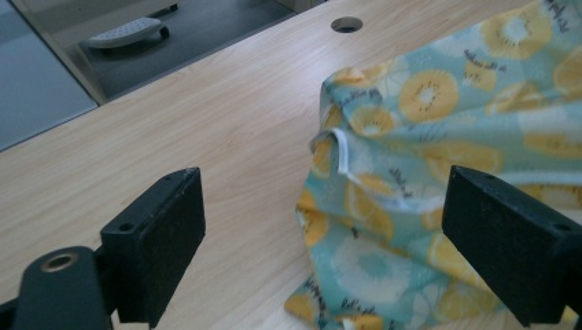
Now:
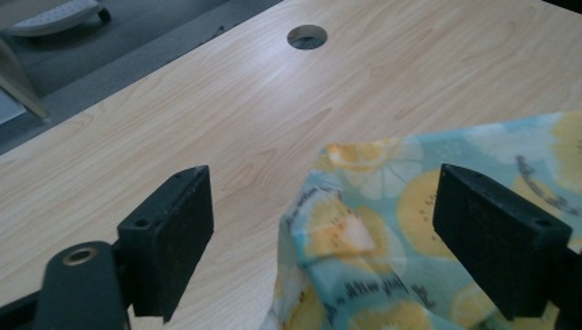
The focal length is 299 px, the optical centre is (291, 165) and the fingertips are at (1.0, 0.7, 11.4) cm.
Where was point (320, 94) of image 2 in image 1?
[355, 61]
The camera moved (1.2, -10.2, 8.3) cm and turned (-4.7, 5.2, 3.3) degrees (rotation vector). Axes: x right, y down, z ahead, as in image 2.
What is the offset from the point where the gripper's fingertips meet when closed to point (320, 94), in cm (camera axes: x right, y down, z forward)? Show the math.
In image 1: (355, 61)
Lens distortion: small
Corrected for the turn = (355, 61) rotated by (4.7, -5.2, -3.3) degrees = (322, 32)
Disparity in y = 32 - 94 = -62 px
Pixels from centre = 32 - 165 = -133 px
Depth = (focal length * move down - pixels from centre * move ahead) / disparity = (299 * (-10.2) - (-133) * 8.3) / (-62) = (-3049.8 - (-1103.9)) / (-62) = -1945.9 / (-62) = 31.4 cm
Right of the camera = (x - centre x) * depth / focal length = (320 - 291) * 31.4 / 299 = 3.0 cm
Down from the camera = (y - centre y) * depth / focal length = (94 - 165) * 31.4 / 299 = -7.5 cm
Offset = (right, down, depth) - fingertips = (3.0, -7.5, 31.4) - (1.0, 0.7, 11.4) = (2.0, -8.2, 20.0) cm
Is that point where the fingertips would close? no
